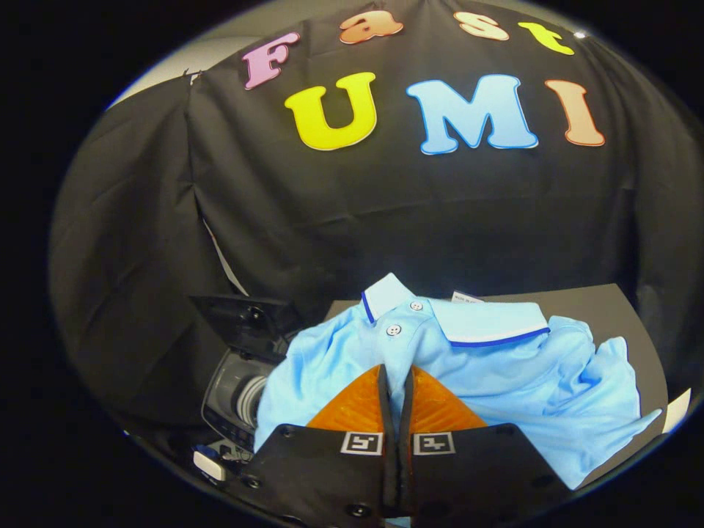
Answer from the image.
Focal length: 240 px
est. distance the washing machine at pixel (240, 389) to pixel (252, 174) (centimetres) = 82.6
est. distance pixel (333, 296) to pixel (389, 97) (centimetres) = 93.5
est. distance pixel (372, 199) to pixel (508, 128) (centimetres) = 54.0
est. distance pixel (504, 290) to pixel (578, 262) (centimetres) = 34.4
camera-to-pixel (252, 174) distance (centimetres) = 83.3
